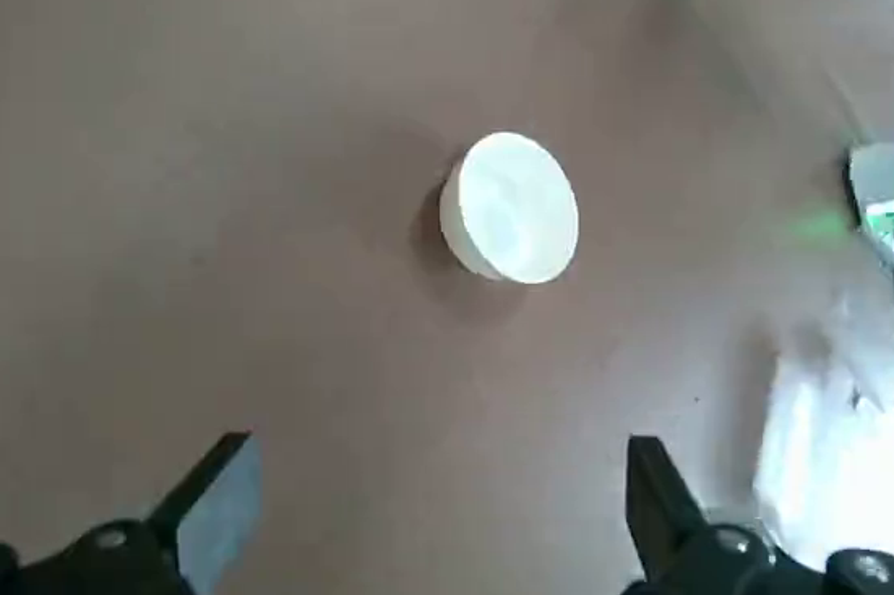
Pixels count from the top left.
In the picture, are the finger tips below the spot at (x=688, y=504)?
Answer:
nope
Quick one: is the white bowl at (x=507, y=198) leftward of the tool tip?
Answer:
nope
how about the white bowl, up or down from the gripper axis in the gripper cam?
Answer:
up
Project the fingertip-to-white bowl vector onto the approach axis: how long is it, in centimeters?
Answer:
about 38.6 cm
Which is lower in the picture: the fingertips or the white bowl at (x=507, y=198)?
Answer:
the fingertips
